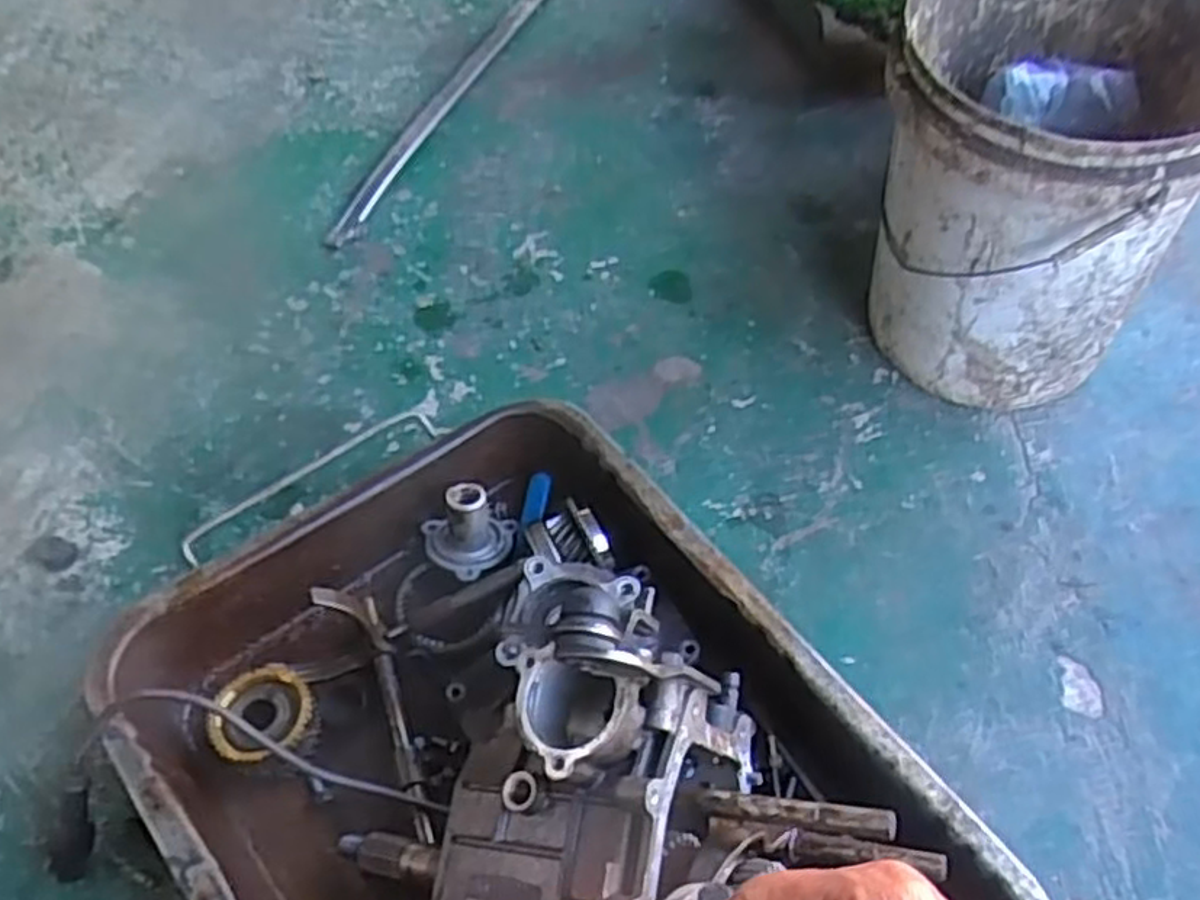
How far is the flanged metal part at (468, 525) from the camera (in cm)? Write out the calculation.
Opposite edges: (484, 487), (433, 564)
Real span ≈ 8.1 cm
Span in pixels = √((484 − 433)² + (564 − 487)²) = 92 px
Focal length ≈ 950 px
Depth = focal length × real span / span in pixels = 950 × 8.1 / 92 = 83.6 cm
